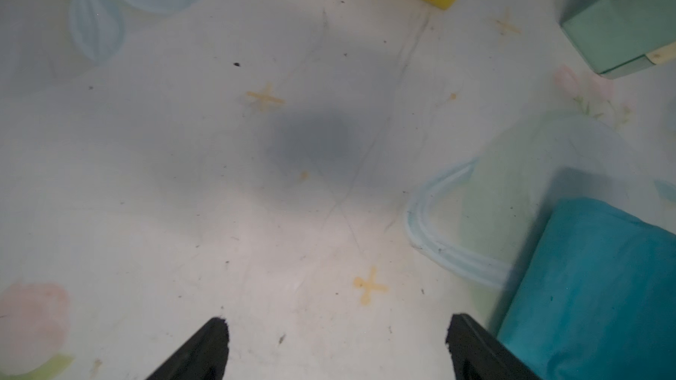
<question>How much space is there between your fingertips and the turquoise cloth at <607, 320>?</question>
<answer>20.1 centimeters</answer>
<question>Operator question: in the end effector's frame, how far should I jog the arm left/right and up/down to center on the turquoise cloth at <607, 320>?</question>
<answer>18.1 centimeters to the right, 7.4 centimeters down</answer>
